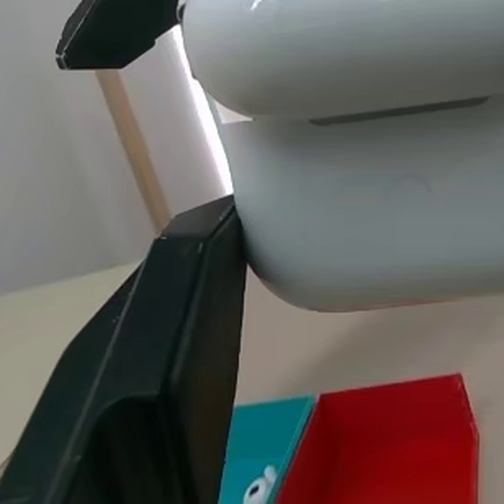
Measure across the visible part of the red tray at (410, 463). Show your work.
Real size ≈ 7.9 cm
Opposite edges: (293, 463), (477, 463)
Apparent size = 477 - 293 = 184 px
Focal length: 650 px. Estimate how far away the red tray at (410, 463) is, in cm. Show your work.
Distance = focal length × real size / apparent size = 650 × 7.9 / 184 = 27.9 cm
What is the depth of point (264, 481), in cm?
29.4
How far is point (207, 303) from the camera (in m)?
0.074
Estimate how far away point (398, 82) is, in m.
0.077
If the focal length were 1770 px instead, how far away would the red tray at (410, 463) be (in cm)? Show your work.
Distance = focal length × real size / apparent size = 1770 × 7.9 / 184 = 76.0 cm
